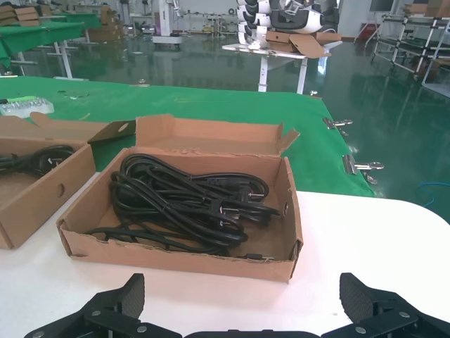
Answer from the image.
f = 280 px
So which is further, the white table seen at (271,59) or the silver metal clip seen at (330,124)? the white table
